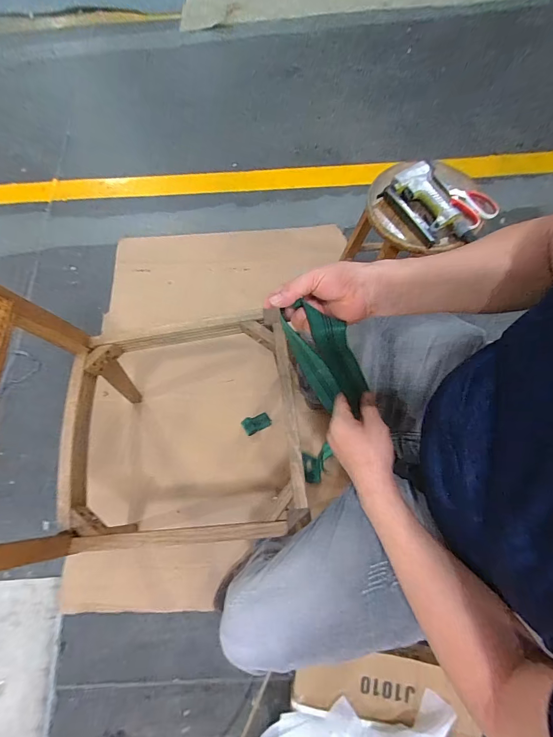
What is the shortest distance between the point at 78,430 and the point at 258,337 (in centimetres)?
41.6

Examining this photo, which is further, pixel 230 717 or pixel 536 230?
pixel 230 717

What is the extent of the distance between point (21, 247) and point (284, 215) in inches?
43.04

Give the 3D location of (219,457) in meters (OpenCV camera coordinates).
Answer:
(-0.180, 0.280, 1.081)

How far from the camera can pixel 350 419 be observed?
1.526 feet

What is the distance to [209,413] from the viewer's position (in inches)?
44.20

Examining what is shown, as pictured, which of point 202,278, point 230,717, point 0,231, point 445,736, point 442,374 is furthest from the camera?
point 0,231

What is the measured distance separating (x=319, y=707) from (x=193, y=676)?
356mm

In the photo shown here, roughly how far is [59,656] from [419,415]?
44.33 inches

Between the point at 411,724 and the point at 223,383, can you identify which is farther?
the point at 223,383

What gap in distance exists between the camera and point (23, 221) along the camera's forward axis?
4.746 feet

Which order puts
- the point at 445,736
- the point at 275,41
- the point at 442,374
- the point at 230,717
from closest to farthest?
the point at 442,374, the point at 445,736, the point at 230,717, the point at 275,41

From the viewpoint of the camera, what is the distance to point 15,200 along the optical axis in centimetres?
148.3

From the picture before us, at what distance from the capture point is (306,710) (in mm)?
726

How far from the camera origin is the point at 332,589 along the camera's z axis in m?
0.449

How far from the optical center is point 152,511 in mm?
1014

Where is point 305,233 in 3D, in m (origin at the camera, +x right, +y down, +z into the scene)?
(0.109, -0.510, 1.292)

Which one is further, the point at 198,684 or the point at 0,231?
the point at 0,231

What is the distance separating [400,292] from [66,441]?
0.679 meters

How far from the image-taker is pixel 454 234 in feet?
2.483

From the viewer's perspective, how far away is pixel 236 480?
1046 millimetres

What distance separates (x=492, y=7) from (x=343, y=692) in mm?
2680

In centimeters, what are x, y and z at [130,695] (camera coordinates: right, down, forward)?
(-37.5, 84.1, 88.0)
